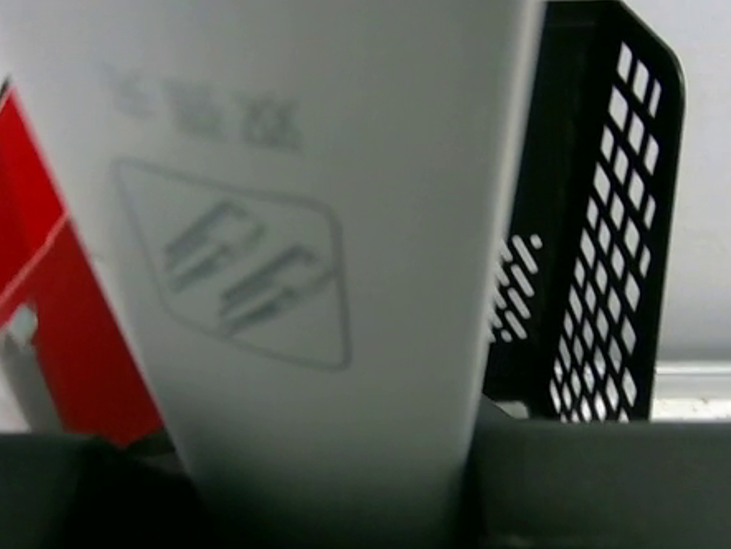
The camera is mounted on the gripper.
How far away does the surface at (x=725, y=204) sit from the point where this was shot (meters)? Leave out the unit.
0.428
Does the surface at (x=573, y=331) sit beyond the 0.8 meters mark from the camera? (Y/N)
N
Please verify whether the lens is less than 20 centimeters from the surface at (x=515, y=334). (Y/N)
N
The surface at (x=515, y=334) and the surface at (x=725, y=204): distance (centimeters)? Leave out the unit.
17.8
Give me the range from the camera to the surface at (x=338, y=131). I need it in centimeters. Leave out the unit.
4.6
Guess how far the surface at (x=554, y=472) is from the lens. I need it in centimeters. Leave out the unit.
3.3
